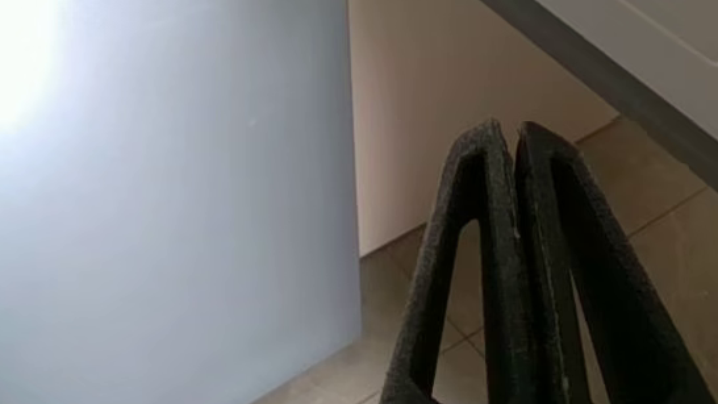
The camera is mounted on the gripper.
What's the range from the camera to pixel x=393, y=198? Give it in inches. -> 49.4
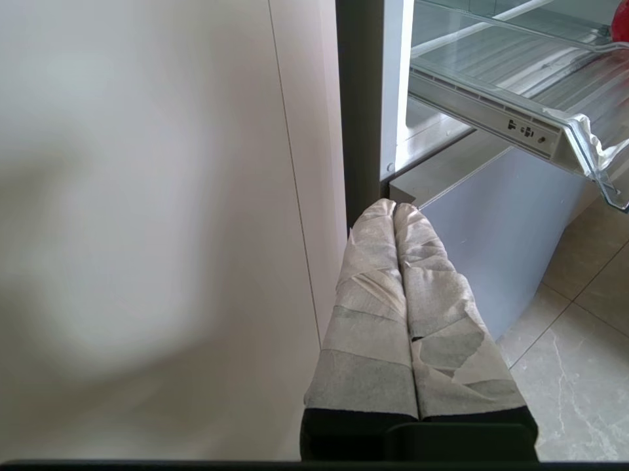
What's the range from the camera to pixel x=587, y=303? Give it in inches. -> 49.3
